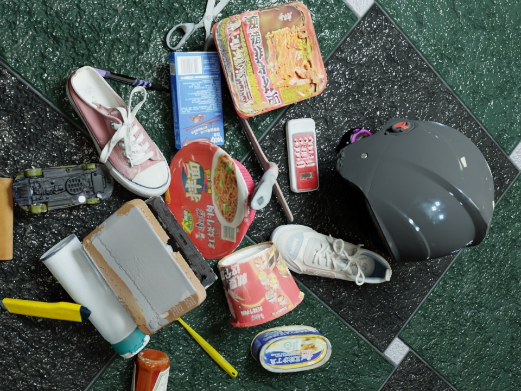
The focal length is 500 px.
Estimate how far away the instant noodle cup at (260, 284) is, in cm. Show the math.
Opposite edges: (229, 322), (304, 293)
True span: about 13.9 cm
Span in the image = sqrt((304 - 229)^2 + (322 - 293)^2) = 80 px
Distance from the camera = focal length * true span / span in the image = 500 * 13.9 / 80 = 86.9 cm
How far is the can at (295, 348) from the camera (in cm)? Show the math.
Opposite edges: (250, 351), (331, 347)
True span: about 15.3 cm
Span in the image = sqrt((331 - 250)^2 + (351 - 347)^2) = 81 px
Distance from the camera = focal length * true span / span in the image = 500 * 15.3 / 81 = 94.4 cm
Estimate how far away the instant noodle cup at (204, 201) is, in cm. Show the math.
Opposite edges: (210, 143), (210, 259)
True span: about 19.2 cm
Span in the image = 259 - 143 = 116 px
Distance from the camera = focal length * true span / span in the image = 500 * 19.2 / 116 = 82.8 cm
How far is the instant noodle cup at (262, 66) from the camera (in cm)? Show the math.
Opposite edges: (254, 10), (284, 106)
True span: about 17.2 cm
Span in the image = sqrt((284 - 254)^2 + (106 - 10)^2) = 101 px
Distance from the camera = focal length * true span / span in the image = 500 * 17.2 / 101 = 85.1 cm
